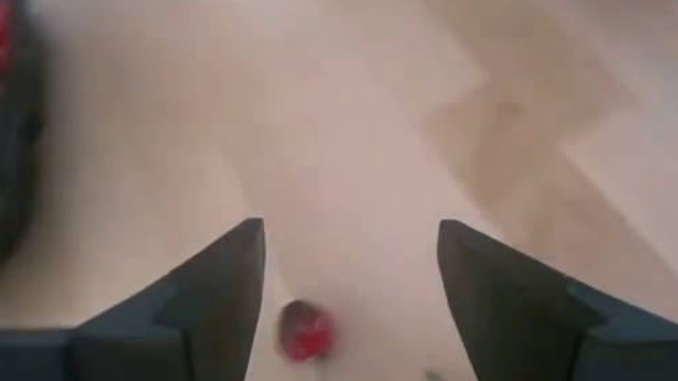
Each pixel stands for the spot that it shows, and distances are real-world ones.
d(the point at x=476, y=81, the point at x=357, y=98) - 63 millimeters
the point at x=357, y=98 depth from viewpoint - 238 millimeters
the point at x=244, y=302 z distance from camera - 85 millimeters
